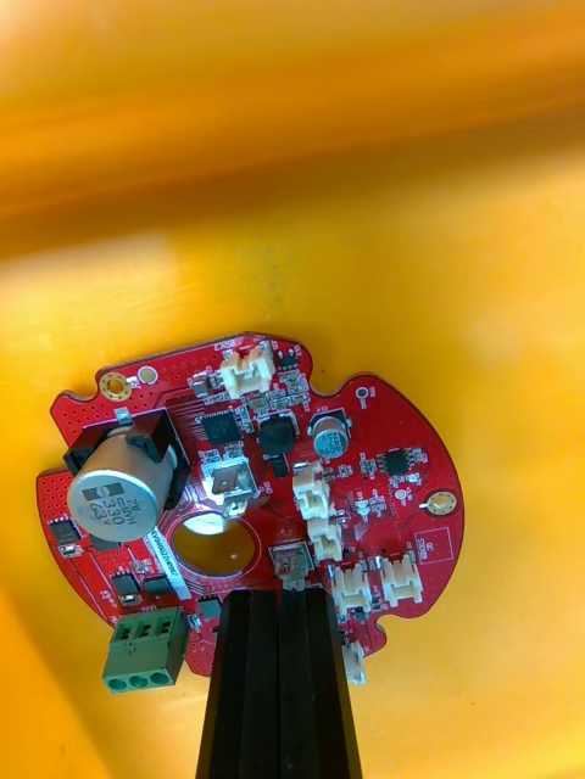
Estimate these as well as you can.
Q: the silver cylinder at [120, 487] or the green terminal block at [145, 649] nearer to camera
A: The silver cylinder.
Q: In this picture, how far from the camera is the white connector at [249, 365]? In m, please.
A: 0.090 meters.
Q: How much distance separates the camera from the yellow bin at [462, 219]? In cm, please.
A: 9.3 centimeters.
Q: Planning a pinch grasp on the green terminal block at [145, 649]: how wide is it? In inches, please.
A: 0.7 inches.
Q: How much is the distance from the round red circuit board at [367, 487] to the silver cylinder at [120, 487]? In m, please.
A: 0.051 meters.
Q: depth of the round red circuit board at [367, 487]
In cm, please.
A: 10.4 centimeters.
